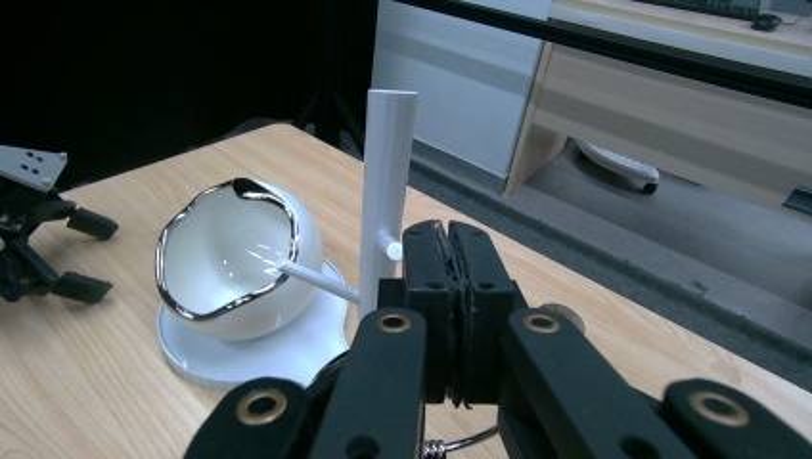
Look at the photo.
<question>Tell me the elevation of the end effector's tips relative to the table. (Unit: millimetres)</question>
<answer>244 mm</answer>
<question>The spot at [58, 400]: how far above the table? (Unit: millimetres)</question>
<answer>0 mm</answer>
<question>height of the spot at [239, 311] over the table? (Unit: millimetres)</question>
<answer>77 mm</answer>
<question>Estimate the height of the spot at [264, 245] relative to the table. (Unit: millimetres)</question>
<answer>54 mm</answer>
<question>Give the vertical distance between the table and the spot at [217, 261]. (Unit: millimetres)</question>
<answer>44 mm</answer>
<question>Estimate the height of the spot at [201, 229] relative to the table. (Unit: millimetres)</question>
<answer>74 mm</answer>
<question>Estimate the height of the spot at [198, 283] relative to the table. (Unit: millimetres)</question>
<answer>41 mm</answer>
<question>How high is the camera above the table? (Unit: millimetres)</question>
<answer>318 mm</answer>
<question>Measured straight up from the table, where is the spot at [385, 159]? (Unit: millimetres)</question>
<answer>232 mm</answer>
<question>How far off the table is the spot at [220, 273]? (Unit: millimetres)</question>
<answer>34 mm</answer>
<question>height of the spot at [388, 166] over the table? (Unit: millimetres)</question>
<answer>229 mm</answer>
